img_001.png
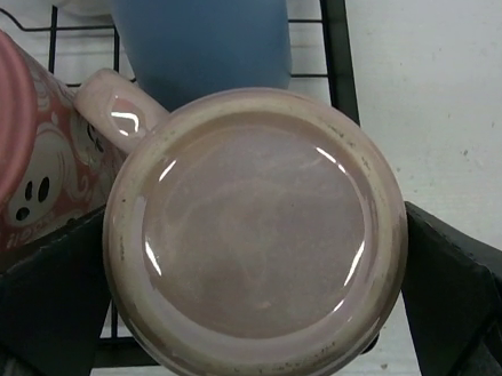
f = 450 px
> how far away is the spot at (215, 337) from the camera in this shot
10.9 centimetres
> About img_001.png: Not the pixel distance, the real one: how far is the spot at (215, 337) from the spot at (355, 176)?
5.3 centimetres
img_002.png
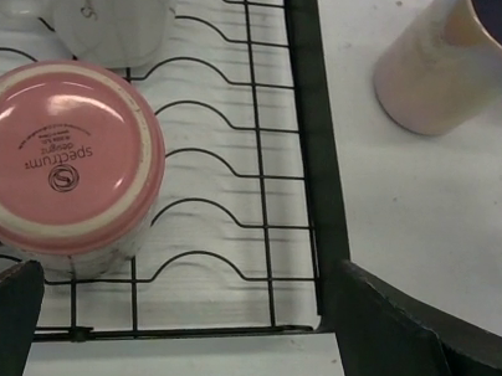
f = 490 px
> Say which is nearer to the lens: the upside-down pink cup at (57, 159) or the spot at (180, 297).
the upside-down pink cup at (57, 159)
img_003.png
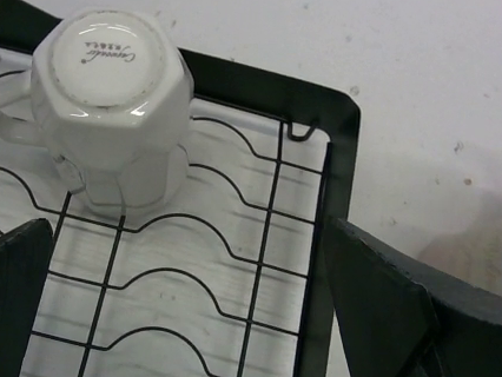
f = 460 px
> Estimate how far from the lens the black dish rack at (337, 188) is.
28.8 centimetres
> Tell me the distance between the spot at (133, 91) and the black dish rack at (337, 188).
15.0 centimetres
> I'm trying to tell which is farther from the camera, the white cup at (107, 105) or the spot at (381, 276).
the white cup at (107, 105)
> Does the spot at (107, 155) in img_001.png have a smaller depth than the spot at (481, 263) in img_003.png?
yes
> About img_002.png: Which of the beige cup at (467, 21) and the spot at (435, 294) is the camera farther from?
the spot at (435, 294)
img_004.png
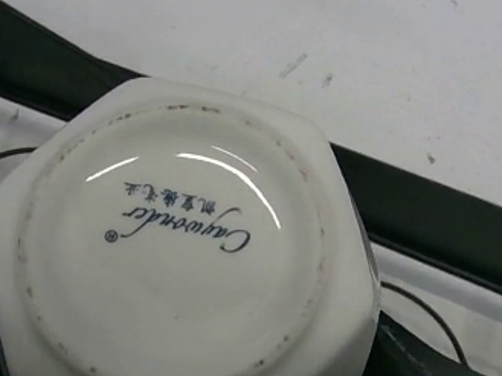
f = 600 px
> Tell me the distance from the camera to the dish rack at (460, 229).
18.4 centimetres
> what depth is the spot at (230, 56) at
26.6 centimetres
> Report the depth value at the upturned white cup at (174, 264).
9.1 centimetres
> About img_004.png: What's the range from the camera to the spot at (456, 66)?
26.7 centimetres
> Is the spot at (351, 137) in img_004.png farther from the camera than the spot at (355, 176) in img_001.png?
yes
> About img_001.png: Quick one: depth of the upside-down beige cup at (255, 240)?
11.3 centimetres
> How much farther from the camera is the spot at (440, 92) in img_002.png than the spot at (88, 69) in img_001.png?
8.6 centimetres
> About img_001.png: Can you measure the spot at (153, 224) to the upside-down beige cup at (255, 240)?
2.6 centimetres
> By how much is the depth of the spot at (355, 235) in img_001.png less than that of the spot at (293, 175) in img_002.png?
25.9 centimetres
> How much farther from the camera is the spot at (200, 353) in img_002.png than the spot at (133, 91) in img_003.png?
13.4 centimetres
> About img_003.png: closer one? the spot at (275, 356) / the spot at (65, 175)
the spot at (65, 175)
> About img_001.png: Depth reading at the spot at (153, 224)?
11.5 centimetres
